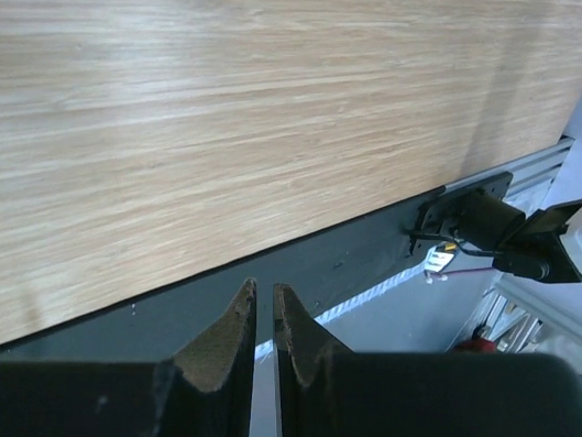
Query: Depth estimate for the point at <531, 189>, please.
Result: 27.5 inches.
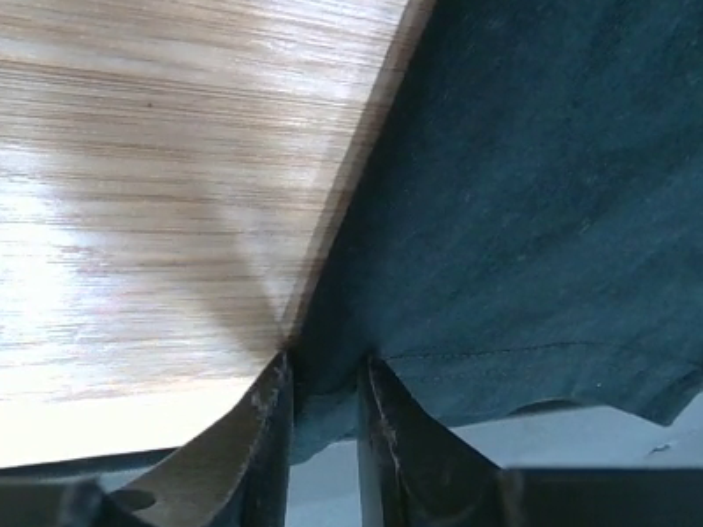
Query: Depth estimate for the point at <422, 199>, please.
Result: 4.6 inches.
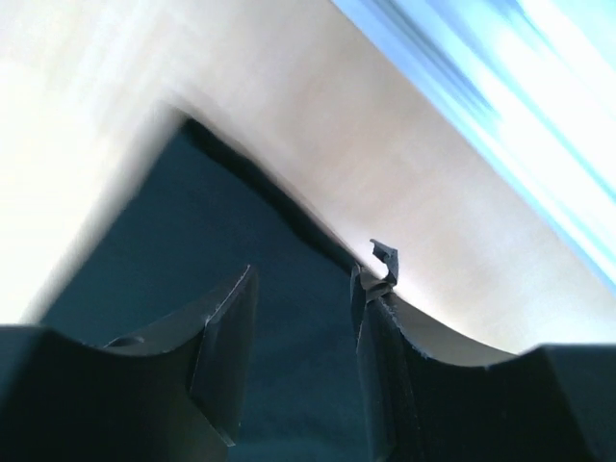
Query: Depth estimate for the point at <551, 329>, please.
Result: 7.6 inches.
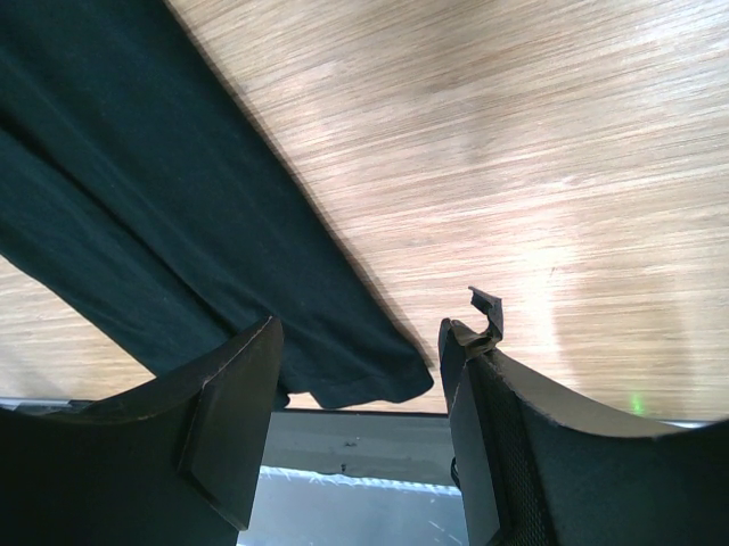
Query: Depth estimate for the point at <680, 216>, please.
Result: 6.7 inches.
